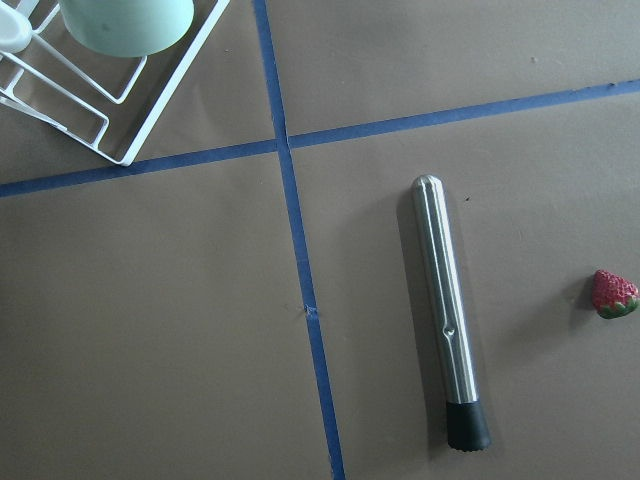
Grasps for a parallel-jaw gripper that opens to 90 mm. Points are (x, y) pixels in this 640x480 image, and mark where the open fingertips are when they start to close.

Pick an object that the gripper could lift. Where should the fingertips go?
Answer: [[416, 313], [473, 305]]

